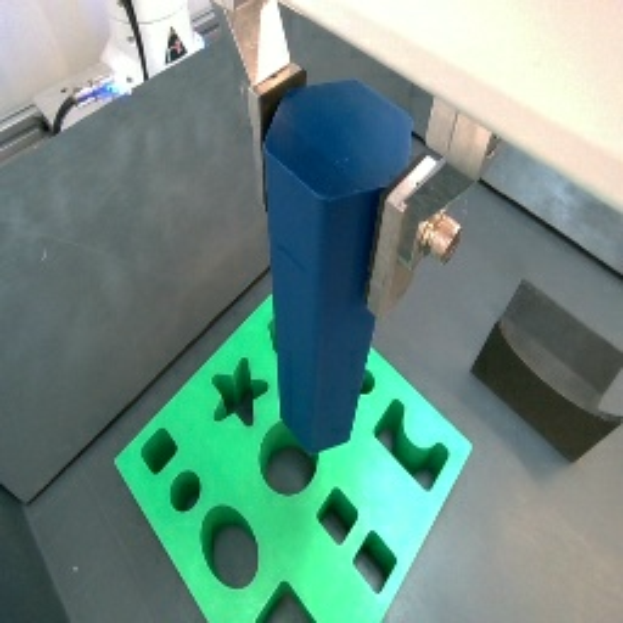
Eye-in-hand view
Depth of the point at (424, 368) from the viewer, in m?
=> 0.441 metres.
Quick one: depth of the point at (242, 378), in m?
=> 0.399 metres.
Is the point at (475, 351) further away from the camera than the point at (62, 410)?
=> Yes.
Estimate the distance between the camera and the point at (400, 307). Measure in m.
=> 0.481 metres.
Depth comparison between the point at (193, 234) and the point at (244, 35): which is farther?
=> The point at (193, 234).
